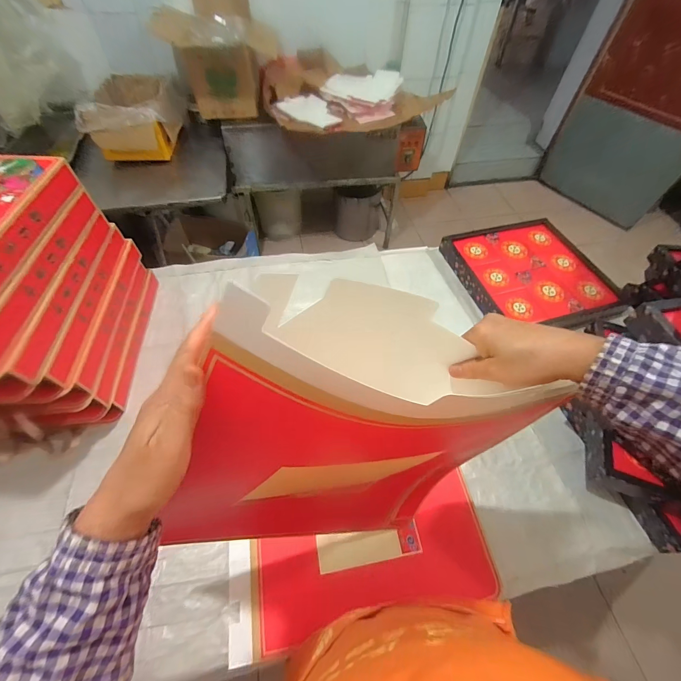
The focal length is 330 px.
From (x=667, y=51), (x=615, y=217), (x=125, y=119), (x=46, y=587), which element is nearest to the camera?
(x=46, y=587)

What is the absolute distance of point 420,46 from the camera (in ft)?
5.25

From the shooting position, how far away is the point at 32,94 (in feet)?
4.46

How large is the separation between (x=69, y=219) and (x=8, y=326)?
10.15 inches

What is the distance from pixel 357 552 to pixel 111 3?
2.21 meters

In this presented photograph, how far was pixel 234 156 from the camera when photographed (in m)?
1.55

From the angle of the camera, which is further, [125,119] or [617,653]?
[125,119]

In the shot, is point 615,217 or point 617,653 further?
point 615,217

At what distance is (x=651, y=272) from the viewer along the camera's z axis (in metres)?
1.10

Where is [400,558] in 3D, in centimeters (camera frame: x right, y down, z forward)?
(12.1, 44.1, 66.6)

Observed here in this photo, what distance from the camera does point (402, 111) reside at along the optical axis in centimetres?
148.9

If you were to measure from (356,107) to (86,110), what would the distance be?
3.495 feet

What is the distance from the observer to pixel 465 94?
1831 millimetres

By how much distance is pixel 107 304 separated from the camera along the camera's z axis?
31.42 inches

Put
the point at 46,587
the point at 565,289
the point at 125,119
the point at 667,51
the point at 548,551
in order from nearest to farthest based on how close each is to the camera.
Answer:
the point at 46,587 < the point at 548,551 < the point at 565,289 < the point at 125,119 < the point at 667,51

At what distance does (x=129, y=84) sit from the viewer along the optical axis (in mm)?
1508

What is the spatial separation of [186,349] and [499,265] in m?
1.05

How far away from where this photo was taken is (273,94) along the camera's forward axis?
1413 millimetres

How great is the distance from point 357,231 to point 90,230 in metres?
1.55

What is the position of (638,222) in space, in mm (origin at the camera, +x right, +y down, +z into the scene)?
(1807, -712, 2002)

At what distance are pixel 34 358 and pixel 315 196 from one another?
5.458ft

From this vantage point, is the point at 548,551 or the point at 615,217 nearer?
the point at 548,551

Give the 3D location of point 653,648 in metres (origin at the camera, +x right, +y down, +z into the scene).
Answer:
(0.961, 0.946, 1.014)
